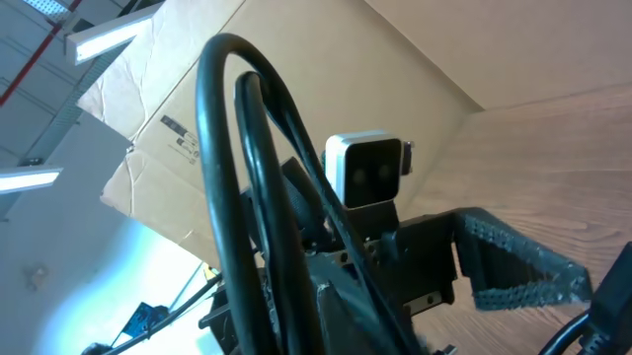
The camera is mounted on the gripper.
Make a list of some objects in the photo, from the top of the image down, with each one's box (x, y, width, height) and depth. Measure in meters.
cardboard box: [79, 0, 400, 267]; 0.848 m
fluorescent ceiling light: [65, 3, 97, 62]; 2.311 m
white camera: [325, 130, 89, 79]; 0.195 m
fluorescent ceiling light: [0, 166, 62, 28]; 2.992 m

